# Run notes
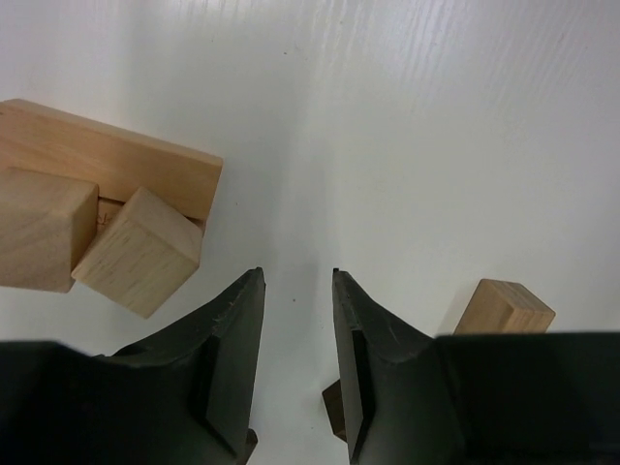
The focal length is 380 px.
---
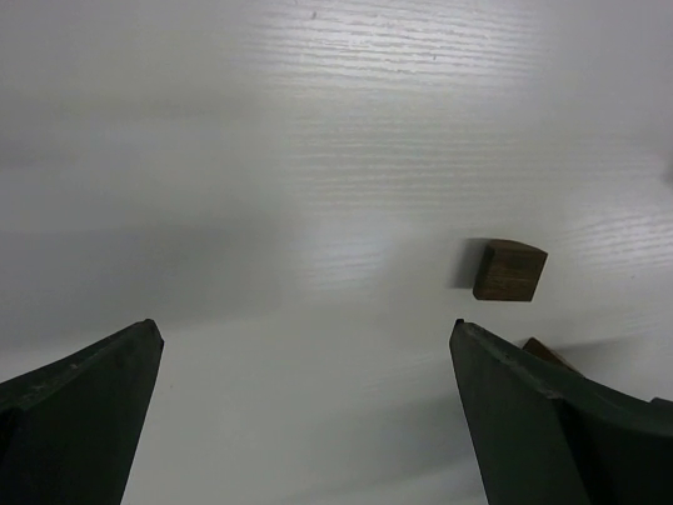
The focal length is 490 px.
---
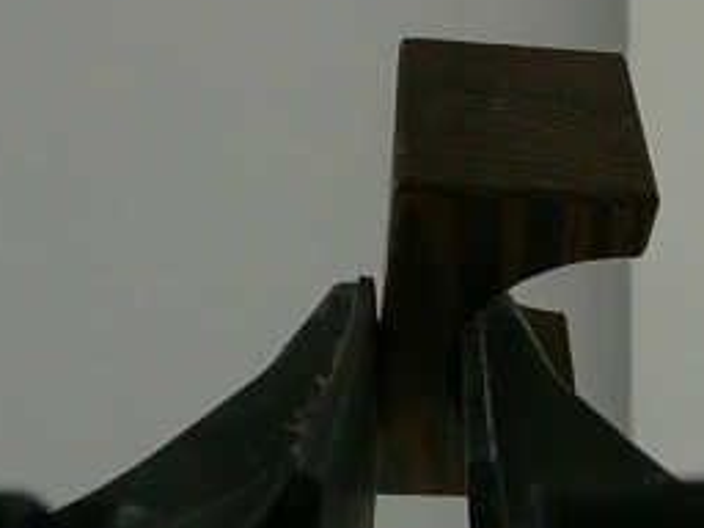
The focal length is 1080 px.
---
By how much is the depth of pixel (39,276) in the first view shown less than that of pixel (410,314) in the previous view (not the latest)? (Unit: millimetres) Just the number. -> 153
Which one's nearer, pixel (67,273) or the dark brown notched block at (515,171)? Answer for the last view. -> dark brown notched block at (515,171)
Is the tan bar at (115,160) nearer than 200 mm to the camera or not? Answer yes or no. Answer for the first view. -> Yes.
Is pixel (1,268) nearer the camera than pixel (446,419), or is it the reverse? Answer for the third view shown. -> pixel (446,419)
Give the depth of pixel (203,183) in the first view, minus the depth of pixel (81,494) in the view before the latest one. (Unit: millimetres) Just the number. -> 51
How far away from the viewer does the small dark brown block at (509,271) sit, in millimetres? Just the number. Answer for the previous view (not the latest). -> 259
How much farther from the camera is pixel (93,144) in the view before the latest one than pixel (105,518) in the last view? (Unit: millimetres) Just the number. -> 118
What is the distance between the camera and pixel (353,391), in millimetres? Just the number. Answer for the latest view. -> 111
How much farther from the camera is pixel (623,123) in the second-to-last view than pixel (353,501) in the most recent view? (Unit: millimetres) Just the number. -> 154
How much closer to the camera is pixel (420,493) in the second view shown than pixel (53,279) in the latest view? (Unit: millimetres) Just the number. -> 414
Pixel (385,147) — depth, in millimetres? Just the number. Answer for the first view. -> 171
